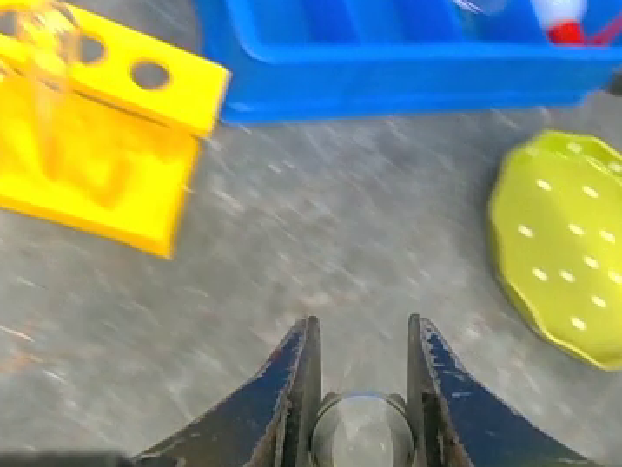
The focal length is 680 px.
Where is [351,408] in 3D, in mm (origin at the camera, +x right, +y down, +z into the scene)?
(7, 30, 114)

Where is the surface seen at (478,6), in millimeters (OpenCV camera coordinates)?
(126, -171, 506)

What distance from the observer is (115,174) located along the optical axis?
1.308 feet

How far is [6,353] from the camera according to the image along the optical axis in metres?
0.363

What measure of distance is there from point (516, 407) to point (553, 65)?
0.816ft

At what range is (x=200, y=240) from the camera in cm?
42.1

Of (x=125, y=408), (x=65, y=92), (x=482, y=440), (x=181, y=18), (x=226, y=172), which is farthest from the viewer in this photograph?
(x=181, y=18)

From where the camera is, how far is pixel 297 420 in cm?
9.0

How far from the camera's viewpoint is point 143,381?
1.248ft

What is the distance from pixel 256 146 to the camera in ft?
1.503

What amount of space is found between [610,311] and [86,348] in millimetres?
377

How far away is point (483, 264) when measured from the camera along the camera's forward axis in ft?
1.614

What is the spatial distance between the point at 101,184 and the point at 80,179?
1.1cm

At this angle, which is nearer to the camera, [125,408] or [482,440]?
[482,440]

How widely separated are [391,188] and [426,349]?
37.4 cm

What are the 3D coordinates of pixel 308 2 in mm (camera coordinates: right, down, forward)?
(-1, -168, 500)

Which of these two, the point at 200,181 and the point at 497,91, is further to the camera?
the point at 497,91

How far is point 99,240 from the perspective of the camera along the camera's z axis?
1.313 feet

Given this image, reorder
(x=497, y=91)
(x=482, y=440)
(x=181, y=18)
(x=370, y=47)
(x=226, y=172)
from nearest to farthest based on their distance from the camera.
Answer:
(x=482, y=440) → (x=370, y=47) → (x=226, y=172) → (x=181, y=18) → (x=497, y=91)

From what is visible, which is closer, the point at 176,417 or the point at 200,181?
the point at 176,417

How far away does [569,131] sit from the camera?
575mm

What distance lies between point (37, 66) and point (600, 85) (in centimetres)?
43.9

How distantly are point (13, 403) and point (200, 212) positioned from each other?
14.8 cm
